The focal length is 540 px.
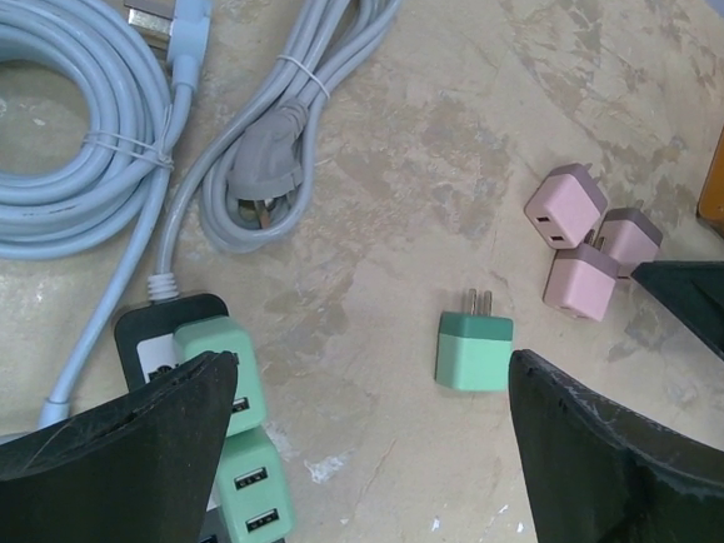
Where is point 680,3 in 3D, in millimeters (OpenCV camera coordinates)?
(276, -232, 443)

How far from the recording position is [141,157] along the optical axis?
9.01 inches

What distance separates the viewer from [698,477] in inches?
2.47

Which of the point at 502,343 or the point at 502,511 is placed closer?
the point at 502,343

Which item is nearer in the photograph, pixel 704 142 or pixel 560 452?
pixel 560 452

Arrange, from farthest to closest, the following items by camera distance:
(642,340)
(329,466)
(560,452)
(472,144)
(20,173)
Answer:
(642,340), (472,144), (329,466), (20,173), (560,452)

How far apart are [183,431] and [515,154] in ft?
1.018

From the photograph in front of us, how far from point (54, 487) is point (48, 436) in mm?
19

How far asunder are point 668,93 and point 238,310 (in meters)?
0.395

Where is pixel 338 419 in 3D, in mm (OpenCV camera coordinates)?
(-13, 85, 309)

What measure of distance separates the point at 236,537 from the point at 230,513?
1.0cm

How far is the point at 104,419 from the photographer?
9.6 centimetres

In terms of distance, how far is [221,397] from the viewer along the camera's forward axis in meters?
0.138

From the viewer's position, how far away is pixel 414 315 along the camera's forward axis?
330mm

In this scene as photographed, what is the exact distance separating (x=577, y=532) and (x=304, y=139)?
225 mm

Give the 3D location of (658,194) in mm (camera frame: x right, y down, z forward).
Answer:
(246, -64, 428)

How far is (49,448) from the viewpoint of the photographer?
0.083 m

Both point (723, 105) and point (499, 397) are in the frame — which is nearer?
point (499, 397)

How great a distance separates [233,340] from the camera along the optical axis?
20.8 centimetres

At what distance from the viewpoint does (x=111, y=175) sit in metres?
0.227

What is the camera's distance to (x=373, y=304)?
319mm

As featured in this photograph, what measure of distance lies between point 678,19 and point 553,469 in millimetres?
483

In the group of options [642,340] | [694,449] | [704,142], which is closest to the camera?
[694,449]
